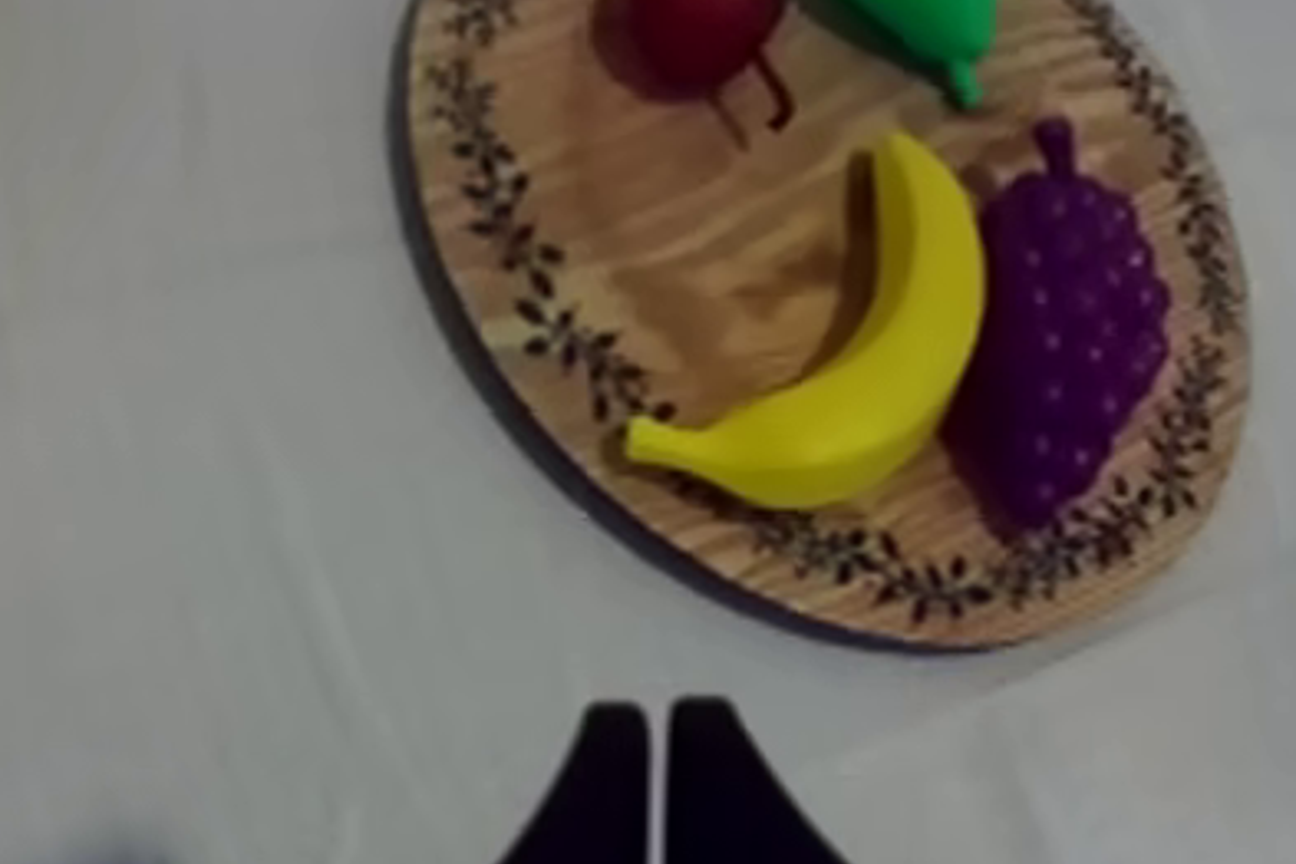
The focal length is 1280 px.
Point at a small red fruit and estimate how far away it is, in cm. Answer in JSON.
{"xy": [704, 8], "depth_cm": 37.5}
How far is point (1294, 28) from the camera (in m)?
0.56
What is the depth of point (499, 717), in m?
0.34
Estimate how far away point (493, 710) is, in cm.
33.6
